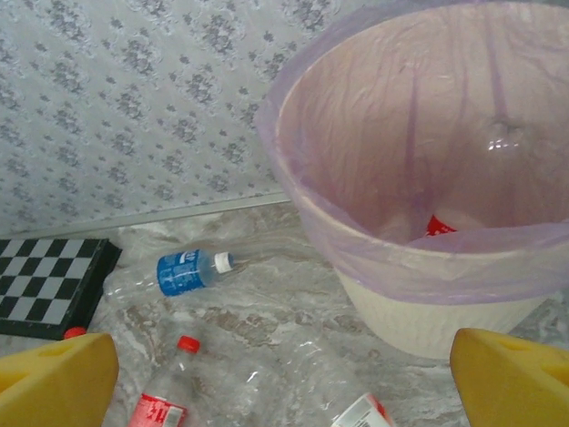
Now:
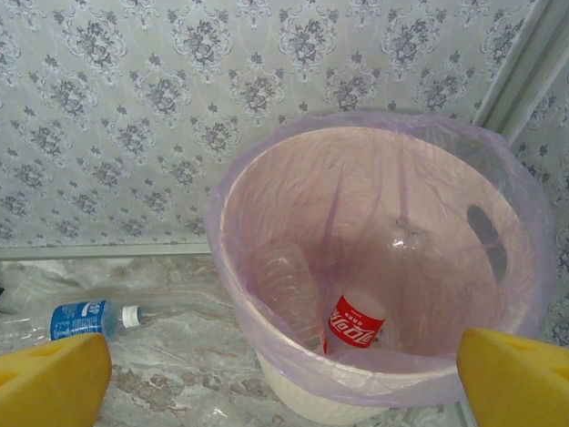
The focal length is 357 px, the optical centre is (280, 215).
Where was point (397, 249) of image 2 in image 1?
[496, 153]
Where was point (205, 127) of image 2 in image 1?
[265, 61]
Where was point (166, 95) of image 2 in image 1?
[220, 33]
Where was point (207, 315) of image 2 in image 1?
[294, 257]
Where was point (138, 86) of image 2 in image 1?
[194, 29]
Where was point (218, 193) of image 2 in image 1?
[269, 101]
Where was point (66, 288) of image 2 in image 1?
[168, 244]
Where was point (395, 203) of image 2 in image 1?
[487, 98]
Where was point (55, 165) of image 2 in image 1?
[141, 129]
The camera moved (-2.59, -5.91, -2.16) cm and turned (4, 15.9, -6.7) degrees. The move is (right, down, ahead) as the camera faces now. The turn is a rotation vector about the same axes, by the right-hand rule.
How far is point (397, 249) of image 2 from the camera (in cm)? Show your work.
Match in image 1: (496, 153)
Lens distortion: small
With the camera's turn undone = (496, 153) rotated by (-4, -15.9, 6.7) degrees = (380, 201)
Shift in y = 201 - 249 = -48 px
Pixels from centre = 201 - 215 = -14 px
Depth = (focal length × move down - pixels from centre × move ahead) / shift = (357 × (-5.91) - (-14) × (-2.16)) / (-48) = (-2109.87 - 30.24) / (-48) = -2140.11 / (-48) = 44.6 cm
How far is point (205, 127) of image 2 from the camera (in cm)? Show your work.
Match in image 1: (265, 61)
Lens distortion: small
With the camera's turn undone = (265, 61) rotated by (-4, -15.9, 6.7) degrees = (181, 77)
Shift in y = 77 - 127 = -50 px
Pixels from centre = 77 - 215 = -138 px
Depth = (focal length × move down - pixels from centre × move ahead) / shift = (357 × (-5.91) - (-138) × (-2.16)) / (-50) = (-2109.87 - 298.08) / (-50) = -2407.95 / (-50) = 48.2 cm
